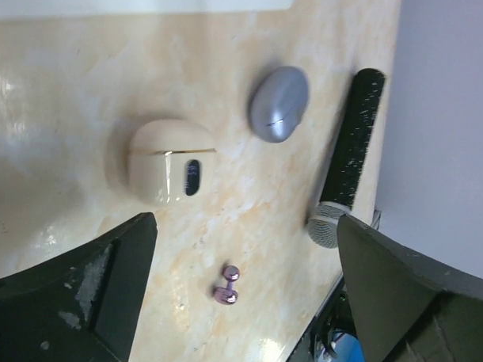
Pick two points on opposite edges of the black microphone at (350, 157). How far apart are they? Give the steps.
Physical size ≈ 3.8 cm
Edges: (333, 152), (363, 162)
Apparent size = √((363 - 333)² + (162 - 152)²) = 32 px
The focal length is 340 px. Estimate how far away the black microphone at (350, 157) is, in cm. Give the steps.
Depth = focal length × physical size / apparent size = 340 × 3.8 / 32 = 40.4 cm
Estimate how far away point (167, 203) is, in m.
0.174
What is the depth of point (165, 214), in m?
0.201
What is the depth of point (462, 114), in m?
0.660
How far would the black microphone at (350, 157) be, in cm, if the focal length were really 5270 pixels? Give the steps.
Depth = focal length × physical size / apparent size = 5270 × 3.8 / 32 = 625.8 cm
